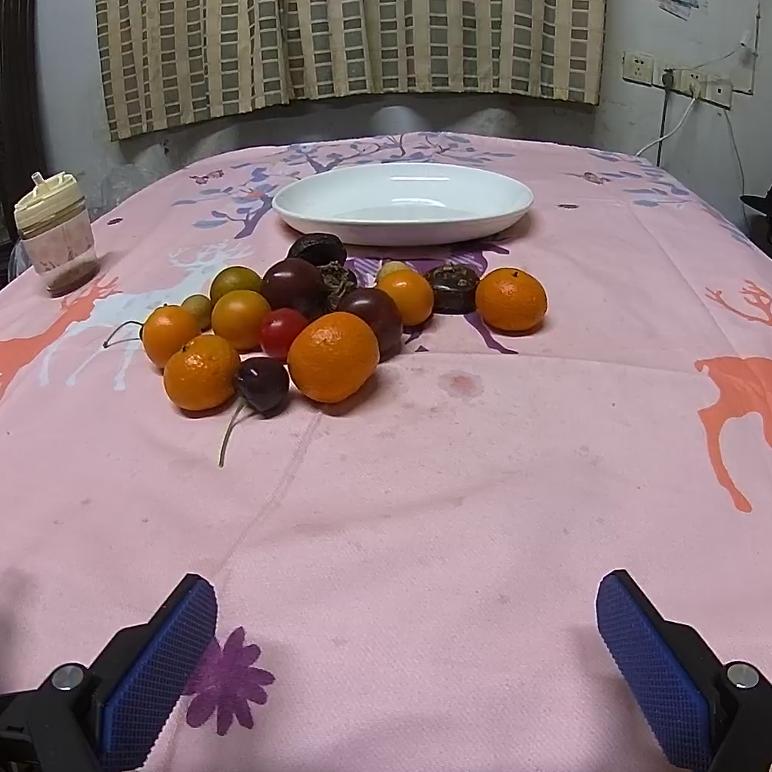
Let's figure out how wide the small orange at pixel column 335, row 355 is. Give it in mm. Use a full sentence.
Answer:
The physical width of the small orange at pixel column 335, row 355 comes out to 44mm.
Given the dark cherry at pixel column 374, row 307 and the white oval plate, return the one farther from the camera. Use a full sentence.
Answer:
In terms of distance to the camera, between the dark cherry at pixel column 374, row 307 and the white oval plate the larger belongs to the white oval plate.
